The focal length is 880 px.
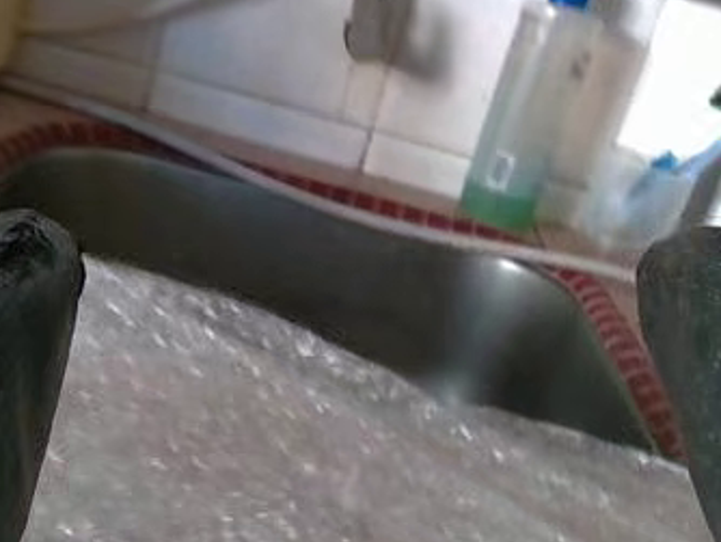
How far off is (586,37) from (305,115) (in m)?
0.231

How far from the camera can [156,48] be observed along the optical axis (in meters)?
0.703

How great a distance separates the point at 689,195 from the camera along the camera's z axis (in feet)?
2.242

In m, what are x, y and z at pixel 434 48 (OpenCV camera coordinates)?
(0.060, -0.183, 0.704)

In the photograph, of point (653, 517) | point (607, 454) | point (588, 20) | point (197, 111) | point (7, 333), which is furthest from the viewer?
point (197, 111)

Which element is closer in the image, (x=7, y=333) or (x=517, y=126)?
(x=7, y=333)

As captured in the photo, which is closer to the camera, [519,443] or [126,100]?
[519,443]

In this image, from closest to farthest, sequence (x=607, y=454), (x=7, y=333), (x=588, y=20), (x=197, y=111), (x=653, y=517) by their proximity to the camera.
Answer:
(x=7, y=333) < (x=653, y=517) < (x=607, y=454) < (x=588, y=20) < (x=197, y=111)

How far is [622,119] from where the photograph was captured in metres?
0.723

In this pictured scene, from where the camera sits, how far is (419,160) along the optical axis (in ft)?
2.415

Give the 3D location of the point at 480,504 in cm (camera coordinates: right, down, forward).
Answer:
(3.5, 6.9, 26.9)

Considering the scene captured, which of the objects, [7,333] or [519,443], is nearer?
[7,333]

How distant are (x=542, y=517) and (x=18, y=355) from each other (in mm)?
225

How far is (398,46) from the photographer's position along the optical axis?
70.4cm

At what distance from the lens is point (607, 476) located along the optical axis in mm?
314

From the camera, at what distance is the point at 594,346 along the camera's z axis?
21.85 inches

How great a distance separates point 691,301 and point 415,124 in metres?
0.643

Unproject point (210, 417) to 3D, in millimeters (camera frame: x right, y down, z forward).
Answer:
(-47, 45, 268)

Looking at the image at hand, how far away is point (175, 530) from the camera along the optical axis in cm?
23.0

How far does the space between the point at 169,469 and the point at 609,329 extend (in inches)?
14.90

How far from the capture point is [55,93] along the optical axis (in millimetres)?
673

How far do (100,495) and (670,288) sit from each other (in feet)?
0.585

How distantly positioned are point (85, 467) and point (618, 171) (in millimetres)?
532
